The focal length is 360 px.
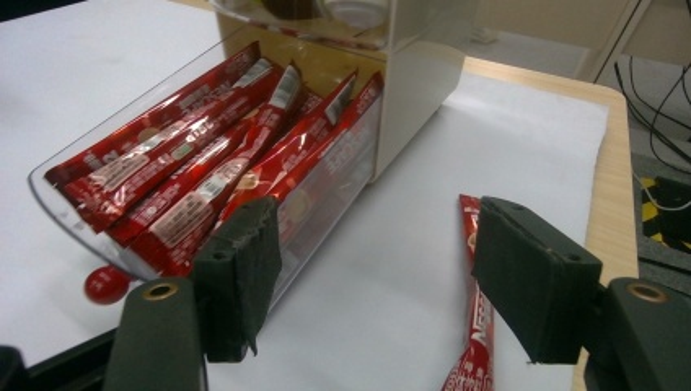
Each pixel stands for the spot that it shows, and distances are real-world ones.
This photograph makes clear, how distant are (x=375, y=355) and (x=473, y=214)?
0.107m

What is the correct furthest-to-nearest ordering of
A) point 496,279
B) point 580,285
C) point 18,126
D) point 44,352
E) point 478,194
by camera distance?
point 18,126
point 478,194
point 44,352
point 496,279
point 580,285

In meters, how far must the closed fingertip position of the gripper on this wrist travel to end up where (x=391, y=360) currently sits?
0.094

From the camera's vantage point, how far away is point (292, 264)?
0.599 ft

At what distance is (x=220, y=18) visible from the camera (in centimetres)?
22.1

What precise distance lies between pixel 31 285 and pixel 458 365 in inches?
8.97

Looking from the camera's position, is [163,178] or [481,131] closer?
[163,178]

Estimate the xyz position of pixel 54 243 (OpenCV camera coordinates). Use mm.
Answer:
(-177, 29, 214)

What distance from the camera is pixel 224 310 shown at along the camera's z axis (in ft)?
0.229

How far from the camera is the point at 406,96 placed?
0.715 feet

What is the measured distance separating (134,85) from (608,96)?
510 millimetres

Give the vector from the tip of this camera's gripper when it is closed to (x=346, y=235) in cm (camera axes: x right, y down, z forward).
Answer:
(-0.8, 1.9, 11.1)

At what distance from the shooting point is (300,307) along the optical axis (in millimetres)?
188

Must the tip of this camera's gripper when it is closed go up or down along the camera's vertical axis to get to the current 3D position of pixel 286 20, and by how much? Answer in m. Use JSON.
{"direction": "up", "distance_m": 0.100}

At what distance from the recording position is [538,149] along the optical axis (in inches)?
11.49

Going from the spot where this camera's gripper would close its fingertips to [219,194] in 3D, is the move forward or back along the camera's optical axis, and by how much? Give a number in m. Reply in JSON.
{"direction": "forward", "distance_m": 0.051}

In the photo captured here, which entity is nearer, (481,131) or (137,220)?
(137,220)

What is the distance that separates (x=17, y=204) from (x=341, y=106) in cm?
22.8

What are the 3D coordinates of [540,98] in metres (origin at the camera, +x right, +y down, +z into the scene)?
(0.195, -0.097, 0.352)

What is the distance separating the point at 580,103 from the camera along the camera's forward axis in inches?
13.65

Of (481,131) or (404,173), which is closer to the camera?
(404,173)

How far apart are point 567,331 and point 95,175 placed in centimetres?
20.5

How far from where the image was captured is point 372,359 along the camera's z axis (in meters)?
0.170

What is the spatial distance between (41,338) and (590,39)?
1.674 m

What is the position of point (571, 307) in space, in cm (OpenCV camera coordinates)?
(4.5, 2.2, 6.9)

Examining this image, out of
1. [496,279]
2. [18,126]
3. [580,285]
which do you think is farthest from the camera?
[18,126]

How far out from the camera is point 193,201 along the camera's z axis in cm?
15.6
